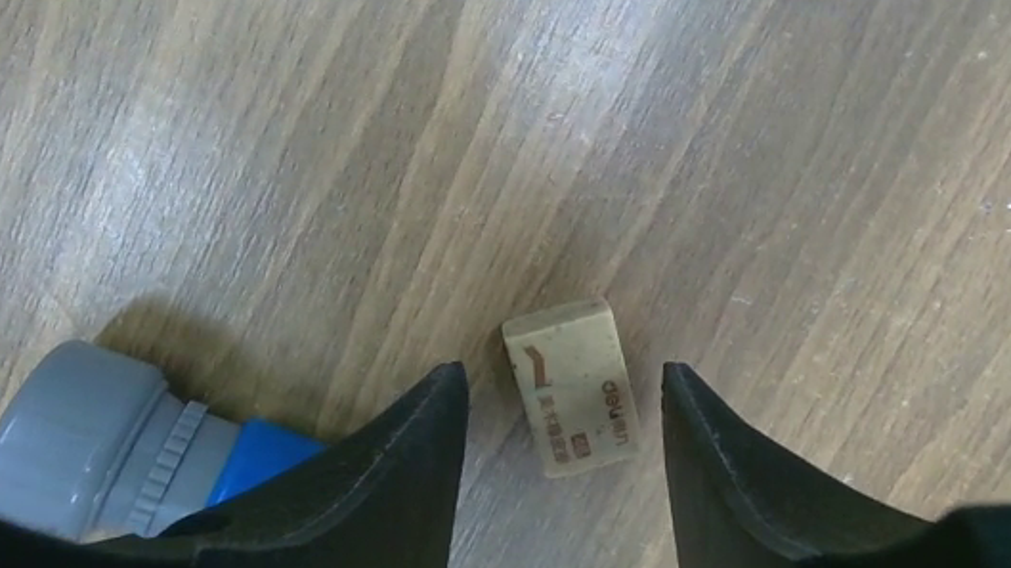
The actual length of the tan block is close to 3.4 centimetres.
Edge to edge, the tan block spans 2.1 centimetres.
Between the small blue-grey cylinder and the tan block, the one lying at greater depth is the tan block.
